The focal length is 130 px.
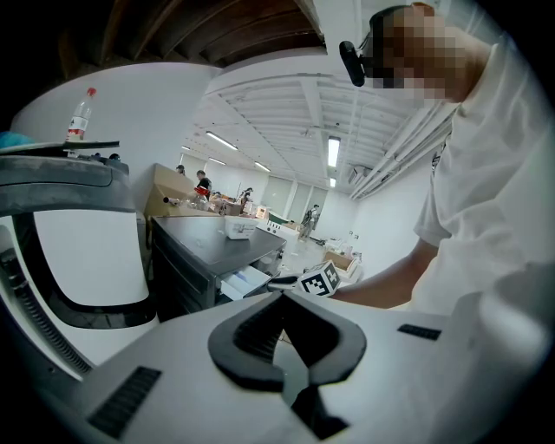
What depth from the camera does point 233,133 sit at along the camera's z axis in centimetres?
321.5

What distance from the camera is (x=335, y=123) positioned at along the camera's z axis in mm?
1753

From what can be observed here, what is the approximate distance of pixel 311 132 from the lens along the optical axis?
205.8 centimetres

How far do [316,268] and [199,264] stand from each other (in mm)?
328

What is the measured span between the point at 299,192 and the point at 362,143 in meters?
2.83

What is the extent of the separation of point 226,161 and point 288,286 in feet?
17.97

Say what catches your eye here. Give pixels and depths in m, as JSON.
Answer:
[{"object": "drawer", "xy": [244, 282], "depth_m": 0.418}]

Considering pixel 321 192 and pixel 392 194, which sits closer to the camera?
pixel 392 194

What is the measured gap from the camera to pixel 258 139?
3.28 m

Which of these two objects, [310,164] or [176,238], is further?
[310,164]

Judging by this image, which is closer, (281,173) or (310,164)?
(310,164)

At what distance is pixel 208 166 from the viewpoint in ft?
16.86

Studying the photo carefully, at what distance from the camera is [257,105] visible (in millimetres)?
1876

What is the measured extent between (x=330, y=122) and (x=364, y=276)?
2806 millimetres

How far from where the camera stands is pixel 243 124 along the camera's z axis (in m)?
2.58

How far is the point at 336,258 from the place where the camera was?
2.70 meters

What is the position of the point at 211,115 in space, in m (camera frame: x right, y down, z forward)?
(-1.650, -2.607, 2.414)

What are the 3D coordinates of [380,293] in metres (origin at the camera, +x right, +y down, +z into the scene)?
(0.223, 0.155, 0.229)
